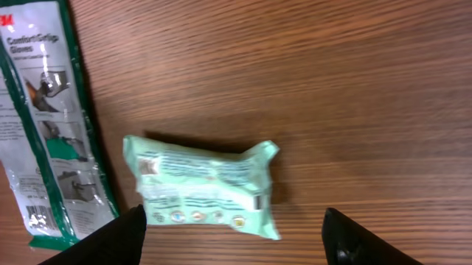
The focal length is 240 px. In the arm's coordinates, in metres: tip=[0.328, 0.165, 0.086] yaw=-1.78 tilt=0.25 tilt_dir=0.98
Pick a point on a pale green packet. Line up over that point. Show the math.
Pale green packet: pixel (202, 186)
Going straight down, the gripper lands at: (262, 139)
Error right in the image ≈ -0.042 m
Error up in the image ≈ -0.034 m
Image right, in the arm's axes = (cos(yaw), sin(yaw)) = (cos(-1.78), sin(-1.78)) = (-0.208, -0.978)
Image up, in the arm's axes = (-sin(yaw), cos(yaw)) = (0.978, -0.208)
Move = error right × image right + error up × image up = -0.042 × (-0.208, -0.978) + (-0.034) × (0.978, -0.208) = (-0.025, 0.048) m
Target = tip + move = (0.328, 0.165) + (-0.025, 0.048) = (0.303, 0.213) m
Length of the move = √((-0.025)² + 0.048²) = 0.054 m
Lined up already (within 0.02 m)? 0.054 ≥ 0.02, so no
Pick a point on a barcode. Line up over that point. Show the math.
Barcode: pixel (41, 220)
Going straight down, the gripper lands at: (262, 139)
Error right in the image ≈ -0.247 m
Error up in the image ≈ -0.121 m
Image right, in the arm's axes = (cos(yaw), sin(yaw)) = (cos(-1.78), sin(-1.78)) = (-0.208, -0.978)
Image up, in the arm's axes = (-sin(yaw), cos(yaw)) = (0.978, -0.208)
Move = error right × image right + error up × image up = -0.247 × (-0.208, -0.978) + (-0.121) × (0.978, -0.208) = (-0.067, 0.267) m
Target = tip + move = (0.328, 0.165) + (-0.067, 0.267) = (0.261, 0.432) m
Length of the move = √((-0.067)² + 0.267²) = 0.275 m
Lined up already (within 0.02 m)? 0.275 ≥ 0.02, so no
